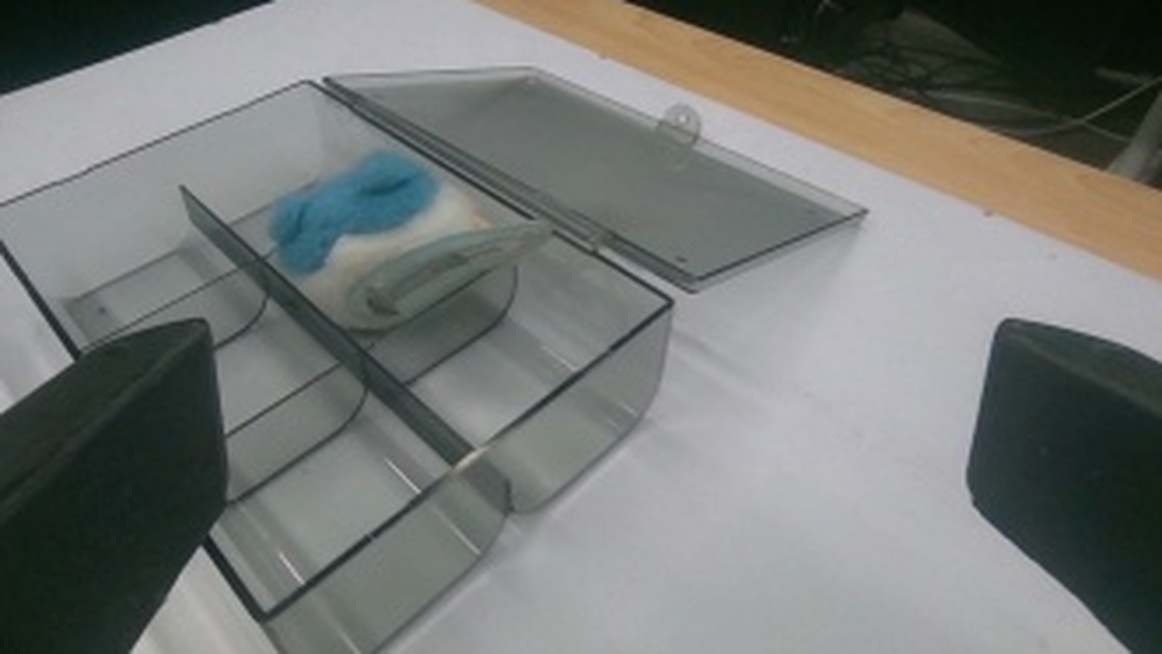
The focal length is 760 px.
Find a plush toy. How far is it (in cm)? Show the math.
Pixel: (383, 236)
Opposite edges: (367, 156), (438, 297)
Size in pixels = √((438 − 367)² + (297 − 156)²) = 158 px
Actual size ≈ 4.8 cm
Distance = focal length × actual size ÷ size in pixels = 760 × 4.8 ÷ 158 = 23.1 cm
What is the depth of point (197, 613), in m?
0.189
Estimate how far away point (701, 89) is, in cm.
42.2
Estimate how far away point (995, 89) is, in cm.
168.4
